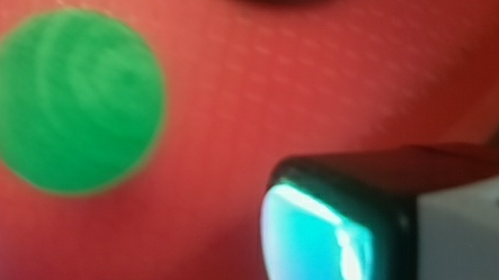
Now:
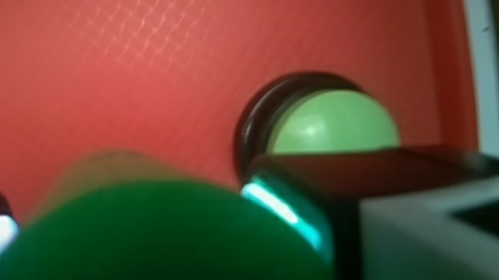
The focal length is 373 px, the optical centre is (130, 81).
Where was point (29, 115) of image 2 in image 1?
out of view
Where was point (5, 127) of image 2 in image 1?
out of view
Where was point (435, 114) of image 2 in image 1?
out of view
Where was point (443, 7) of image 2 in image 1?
out of view
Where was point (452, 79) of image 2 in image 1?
out of view
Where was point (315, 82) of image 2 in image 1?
out of view
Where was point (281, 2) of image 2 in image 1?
out of view
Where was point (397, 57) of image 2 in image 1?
out of view
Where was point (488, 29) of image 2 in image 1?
out of view
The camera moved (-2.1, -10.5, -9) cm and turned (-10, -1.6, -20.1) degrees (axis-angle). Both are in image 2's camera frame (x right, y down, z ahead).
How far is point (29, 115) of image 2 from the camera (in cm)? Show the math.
In image 1: out of view, so can't triangulate
Depth by eye ≈ 20.5 cm
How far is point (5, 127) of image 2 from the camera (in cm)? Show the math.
In image 1: out of view, so can't triangulate
Depth by eye ≈ 20.5 cm
